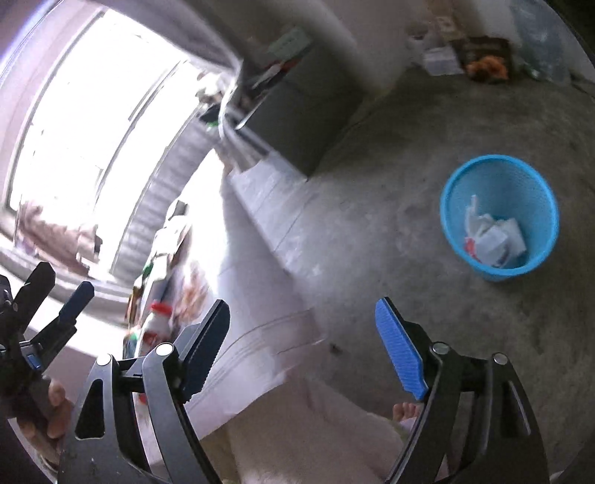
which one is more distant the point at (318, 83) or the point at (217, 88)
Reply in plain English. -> The point at (217, 88) sits farther back.
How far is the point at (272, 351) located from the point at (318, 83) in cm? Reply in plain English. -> About 104.0 centimeters.
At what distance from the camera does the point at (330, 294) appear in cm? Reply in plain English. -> The depth is 72.5 centimeters.
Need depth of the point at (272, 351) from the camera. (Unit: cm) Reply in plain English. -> The point at (272, 351) sits about 19.0 centimeters away.
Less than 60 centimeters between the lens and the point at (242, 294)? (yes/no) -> yes
